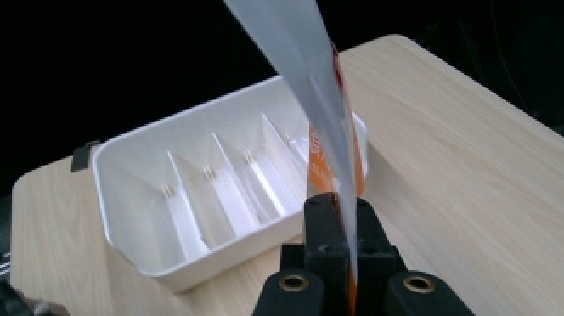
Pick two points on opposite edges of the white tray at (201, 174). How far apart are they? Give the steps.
Physical span ≈ 16.0 cm
Opposite edges: (182, 113), (238, 263)
Apparent span = √((238 − 182)² + (263 − 113)²) = 160 px
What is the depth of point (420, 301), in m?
0.065
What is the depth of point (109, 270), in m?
0.373
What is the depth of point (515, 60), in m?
1.251
